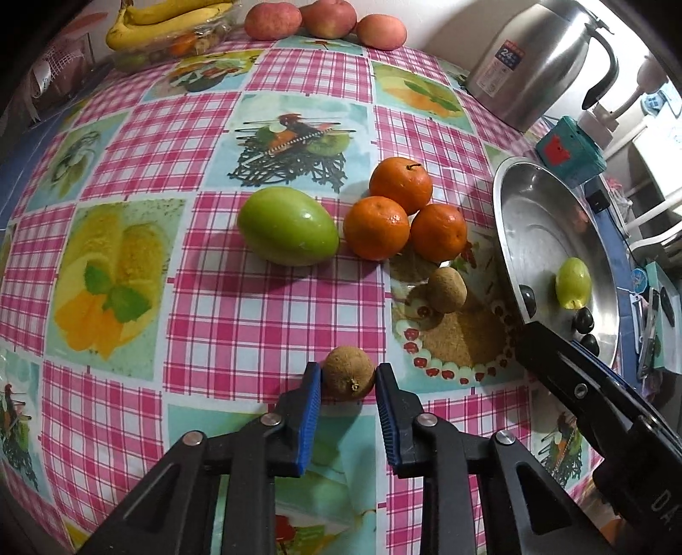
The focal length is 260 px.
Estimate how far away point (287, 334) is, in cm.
13.5
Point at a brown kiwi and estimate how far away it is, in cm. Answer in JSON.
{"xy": [348, 372], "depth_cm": 11.1}
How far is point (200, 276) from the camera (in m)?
0.132
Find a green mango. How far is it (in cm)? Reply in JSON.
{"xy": [286, 226], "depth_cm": 11.5}
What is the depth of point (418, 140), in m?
0.196
